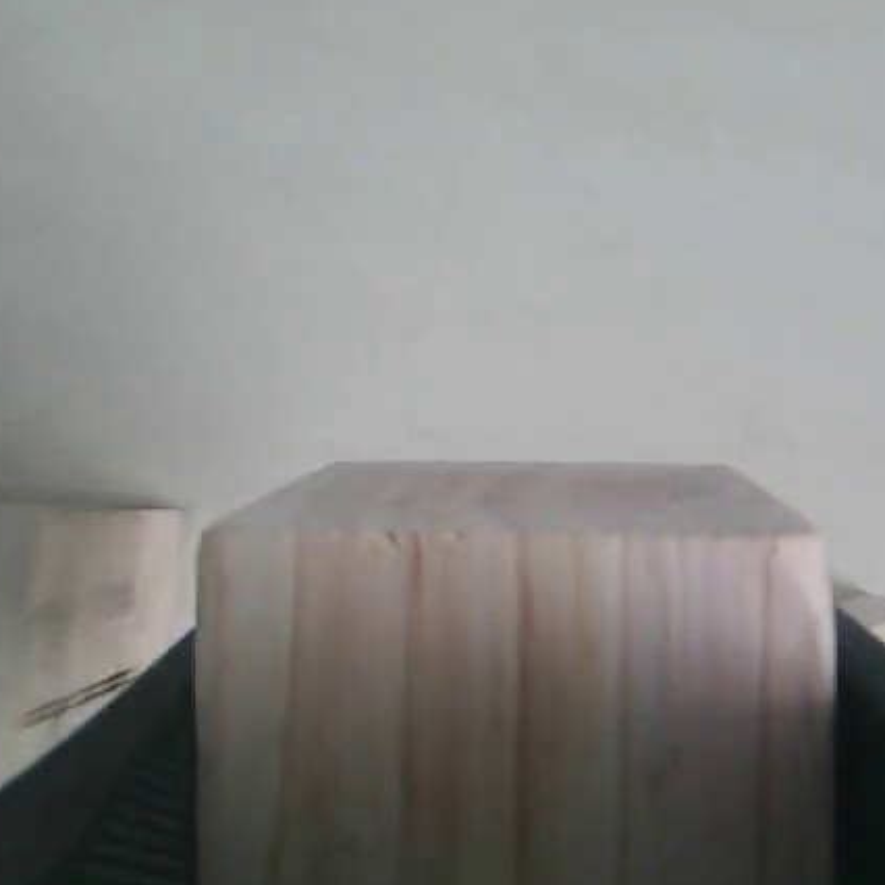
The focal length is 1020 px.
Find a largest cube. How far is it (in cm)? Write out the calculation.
Position in the image: (516, 703)
Opposite edges: (198, 703), (832, 703)
Apparent size = 832 - 198 = 634 px
Real size ~ 5.7 cm
Distance from the camera = focal length * real size / apparent size = 1020 * 5.7 / 634 = 9.2 cm
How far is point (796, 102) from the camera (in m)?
0.264
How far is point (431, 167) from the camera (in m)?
0.270
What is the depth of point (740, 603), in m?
0.092
